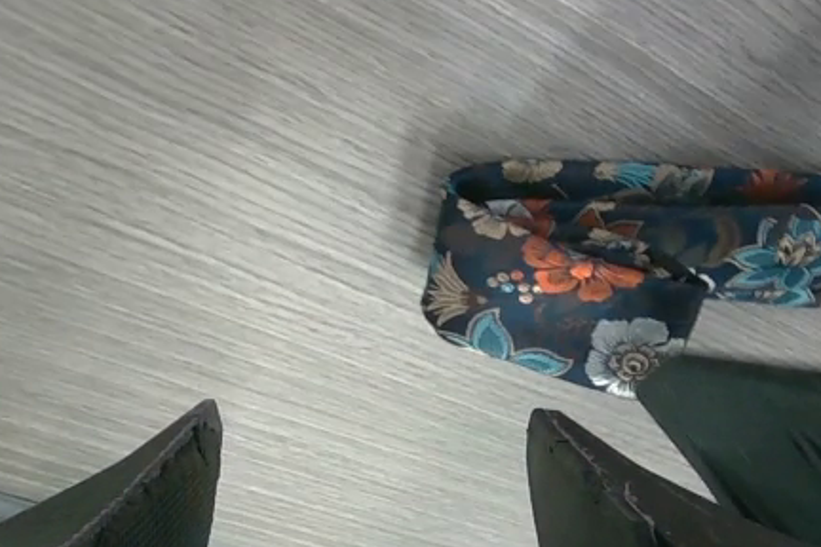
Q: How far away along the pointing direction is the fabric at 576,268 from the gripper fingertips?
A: 5.7 cm.
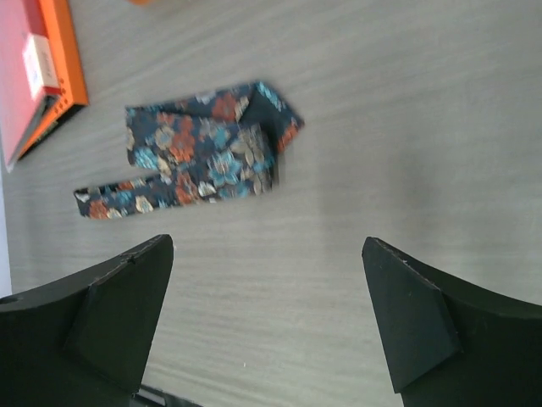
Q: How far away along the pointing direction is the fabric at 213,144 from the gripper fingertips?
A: 15.6 cm.
